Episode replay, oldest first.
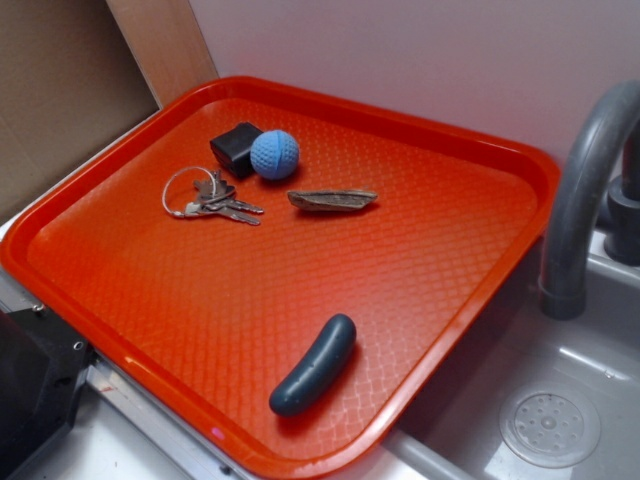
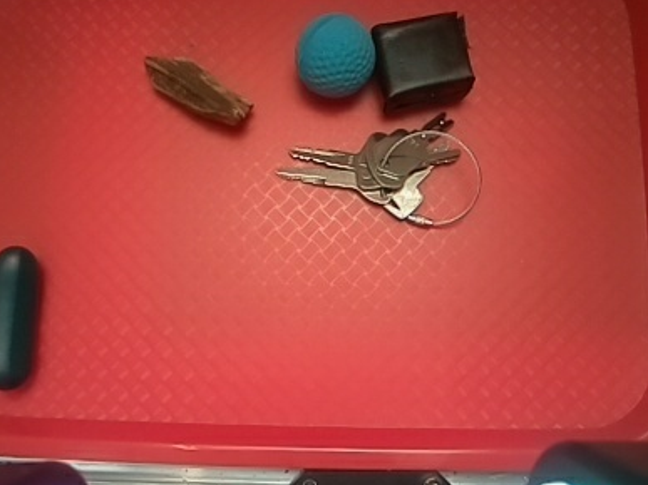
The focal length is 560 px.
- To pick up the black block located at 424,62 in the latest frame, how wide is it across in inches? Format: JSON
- {"estimate_in": 1.8}
